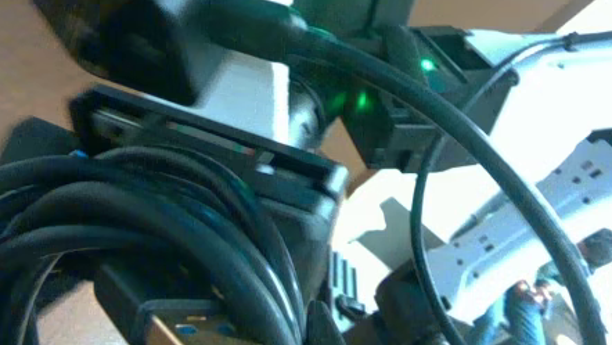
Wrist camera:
Q: the surface at [100, 86] further than 32cm from cam
A. No
B. Yes
A: A
Q: Which is farther from the spot the photo was taken from, the surface at [265, 153] or the surface at [259, 320]?
A. the surface at [265, 153]
B. the surface at [259, 320]
A: A
Q: From where this photo was taken, how far away is the surface at [598, 136]?
A. 25.6cm
B. 37.8cm
C. 17.3cm
A: B
Q: Relative to the camera, is the surface at [57, 93] farther off than the surface at [183, 33]?
A. Yes
B. No
A: A
Q: Depth estimate for the surface at [252, 166], please.
A. 2.9cm
B. 4.9cm
C. 8.2cm
D. 13.7cm
A: D
Q: The surface at [259, 320] and the surface at [183, 33]: distance?
A. 6.3cm
B. 2.0cm
C. 3.6cm
A: A
